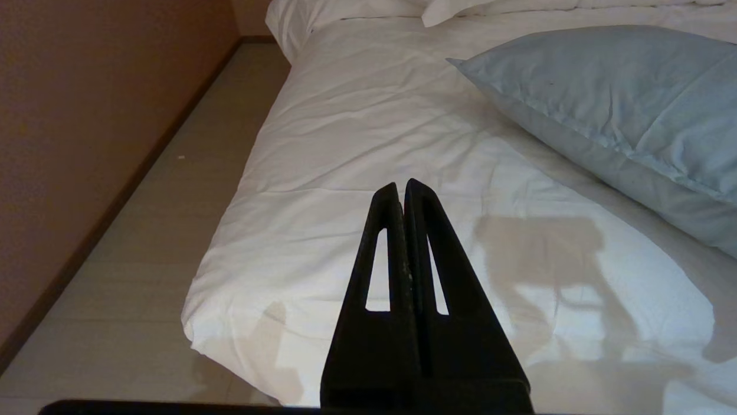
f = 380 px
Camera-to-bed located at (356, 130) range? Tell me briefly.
613 mm, roughly.

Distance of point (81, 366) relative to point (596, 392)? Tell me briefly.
That's roughly 1233 mm.

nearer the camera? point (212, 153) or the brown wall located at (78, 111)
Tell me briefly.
The closer one is the brown wall located at (78, 111).

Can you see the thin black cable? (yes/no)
No.

